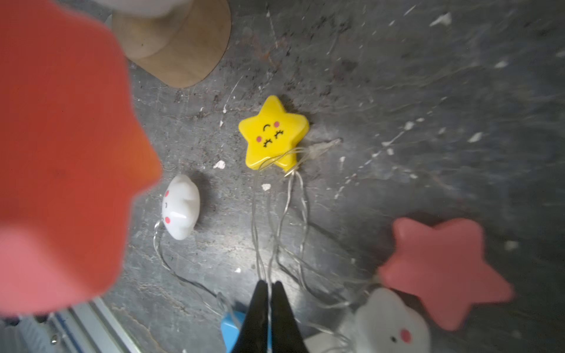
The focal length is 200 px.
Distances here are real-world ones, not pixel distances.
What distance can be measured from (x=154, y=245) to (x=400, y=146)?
9.48 inches

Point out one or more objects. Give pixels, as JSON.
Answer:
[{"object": "thin string light wire", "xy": [270, 269]}]

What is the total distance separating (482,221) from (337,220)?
0.08 meters

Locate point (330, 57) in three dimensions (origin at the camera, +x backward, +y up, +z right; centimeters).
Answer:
(-16.1, 9.1, 4.7)

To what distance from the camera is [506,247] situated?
11.5 cm

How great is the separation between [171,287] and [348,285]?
16.5 centimetres

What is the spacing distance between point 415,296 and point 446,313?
0.02m

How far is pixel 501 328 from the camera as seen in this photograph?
0.11m

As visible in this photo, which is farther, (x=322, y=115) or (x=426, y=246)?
(x=322, y=115)

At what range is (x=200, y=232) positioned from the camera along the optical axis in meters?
0.19

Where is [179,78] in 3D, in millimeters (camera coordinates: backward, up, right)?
(-202, 94, -95)

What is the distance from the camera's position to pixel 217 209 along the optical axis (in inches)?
7.26

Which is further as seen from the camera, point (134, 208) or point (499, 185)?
point (134, 208)

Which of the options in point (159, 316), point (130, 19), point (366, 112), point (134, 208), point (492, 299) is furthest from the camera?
point (134, 208)

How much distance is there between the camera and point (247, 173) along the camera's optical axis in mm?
178

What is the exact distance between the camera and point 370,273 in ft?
0.45

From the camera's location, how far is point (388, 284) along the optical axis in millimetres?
122

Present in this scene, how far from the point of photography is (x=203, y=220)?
0.619 feet
